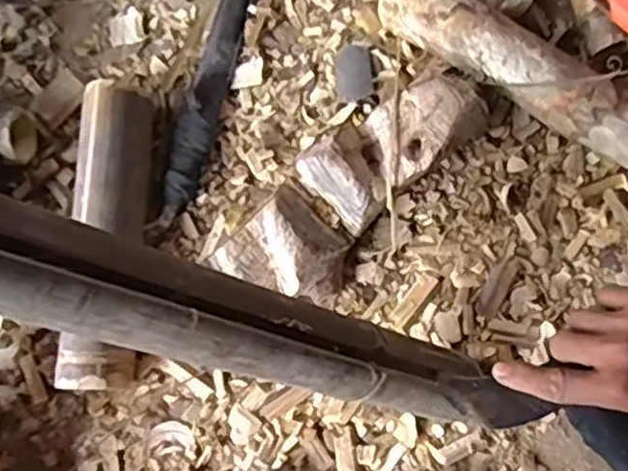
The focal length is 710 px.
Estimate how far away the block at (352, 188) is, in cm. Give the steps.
Edges: (447, 76), (264, 287)
True size ≈ 24.6 cm
Apparent size = √((447 - 264)² + (287 - 76)²) = 279 px
Distance from the camera = focal length × true size / apparent size = 710 × 24.6 / 279 = 62.6 cm
